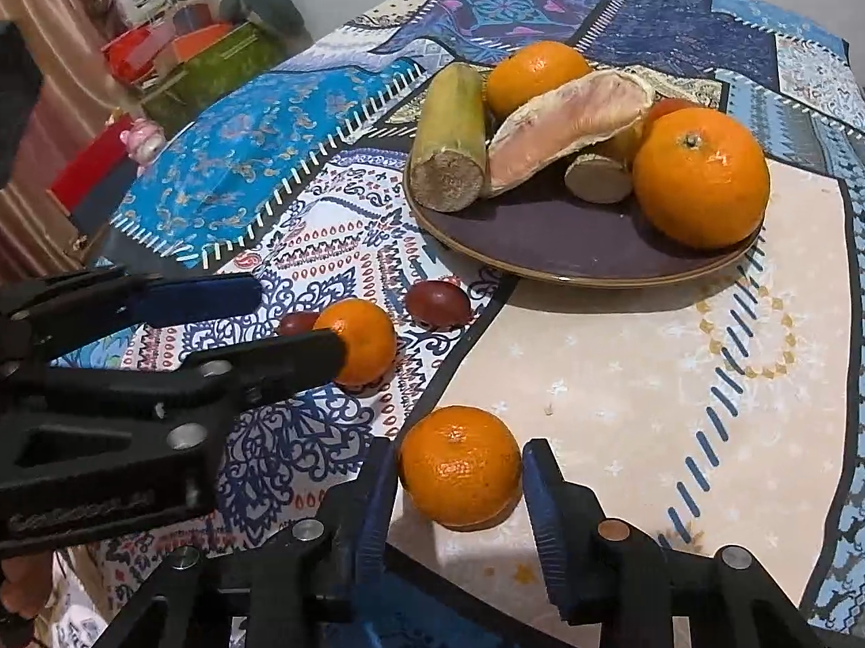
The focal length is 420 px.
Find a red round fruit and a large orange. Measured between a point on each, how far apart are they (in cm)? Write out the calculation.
Red round fruit: pixel (435, 303), depth ≈ 17.1 cm
Large orange: pixel (699, 165), depth ≈ 12.9 cm
Offset in the image plane ≈ 11.3 cm
Depth offset = 17.1 − 12.9 = 4.2 cm
Distance = √(offset in the image plane² + depth offset²) = √(11.3² + 4.2²) = 12.1 cm
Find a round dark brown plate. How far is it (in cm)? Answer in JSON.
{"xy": [541, 232], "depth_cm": 18.7}
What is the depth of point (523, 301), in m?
0.18
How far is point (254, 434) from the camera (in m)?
0.16
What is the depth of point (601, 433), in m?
0.14
